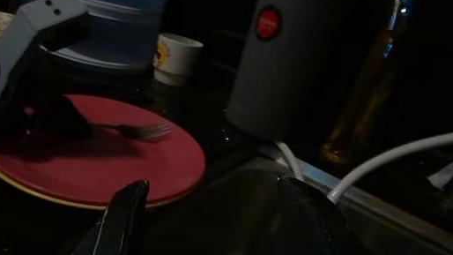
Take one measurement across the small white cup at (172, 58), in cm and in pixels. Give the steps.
Real span ≈ 7.6 cm
Opposite edges: (155, 53), (194, 66)
Span in pixels = √((194 - 155)² + (66 - 53)²) = 41 px
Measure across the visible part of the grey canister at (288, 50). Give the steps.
Real span ≈ 11.2 cm
Opposite edges: (247, 39), (324, 61)
Span in pixels = √((324 - 247)² + (61 - 39)²) = 80 px
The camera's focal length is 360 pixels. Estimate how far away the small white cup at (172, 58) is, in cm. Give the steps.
Depth = focal length · real span / span in pixels = 360 · 7.6 / 41 = 66.7 cm
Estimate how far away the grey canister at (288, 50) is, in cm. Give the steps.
Depth = focal length · real span / span in pixels = 360 · 11.2 / 80 = 50.4 cm
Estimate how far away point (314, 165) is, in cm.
53.0
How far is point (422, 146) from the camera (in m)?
0.37
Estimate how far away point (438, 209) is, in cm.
47.6
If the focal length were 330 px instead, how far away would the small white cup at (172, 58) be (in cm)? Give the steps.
Depth = focal length · real span / span in pixels = 330 · 7.6 / 41 = 61.2 cm
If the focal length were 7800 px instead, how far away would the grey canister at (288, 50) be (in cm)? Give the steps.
Depth = focal length · real span / span in pixels = 7800 · 11.2 / 80 = 1092.0 cm
